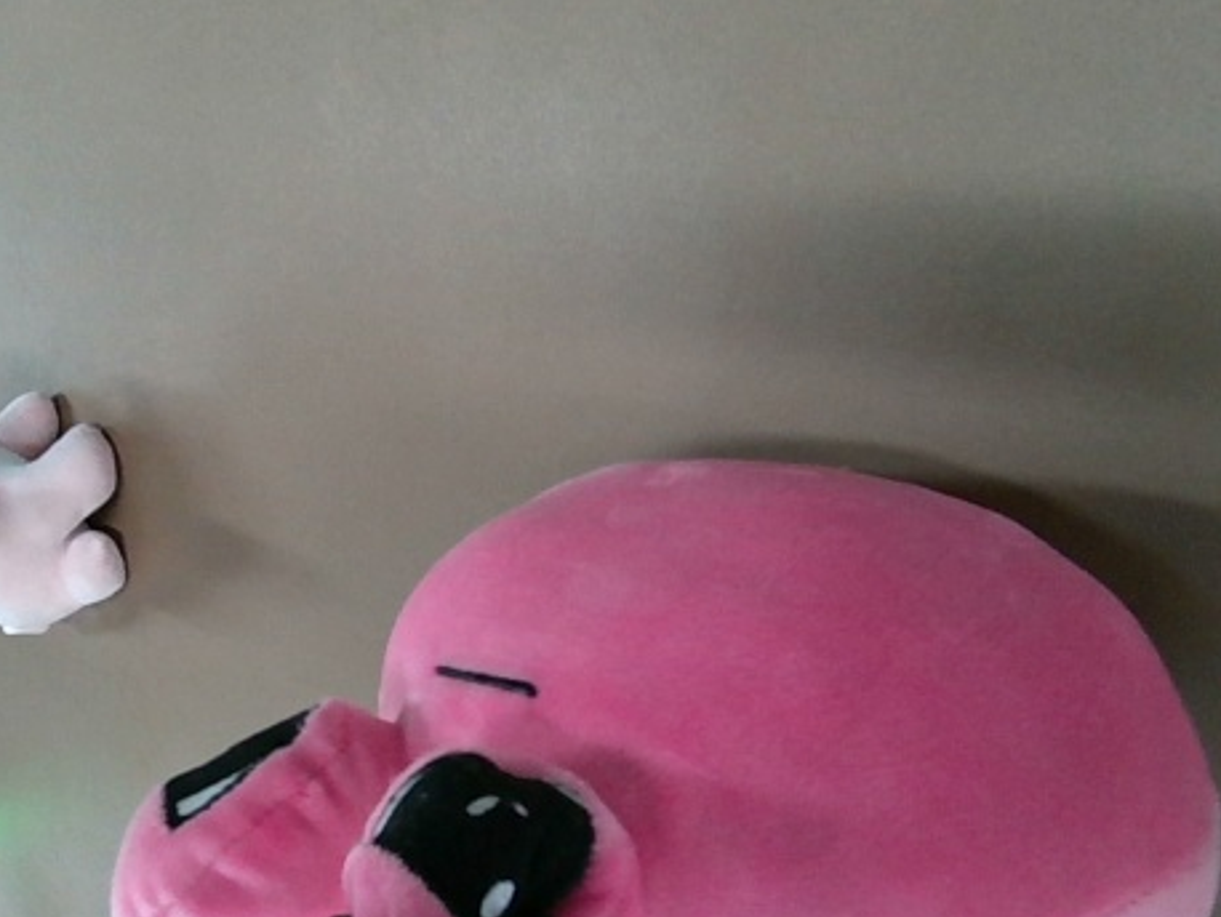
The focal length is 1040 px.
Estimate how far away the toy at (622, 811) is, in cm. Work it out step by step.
Real size: about 20.5 cm
Endpoints: (118, 871), (1198, 744)
Size in pixels = sqrt((1198 - 118)^2 + (871 - 744)^2) = 1087 px
Depth = focal length * real size / size in pixels = 1040 * 20.5 / 1087 = 19.6 cm
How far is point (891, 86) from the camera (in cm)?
24.6
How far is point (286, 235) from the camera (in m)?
0.40
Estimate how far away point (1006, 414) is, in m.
0.25
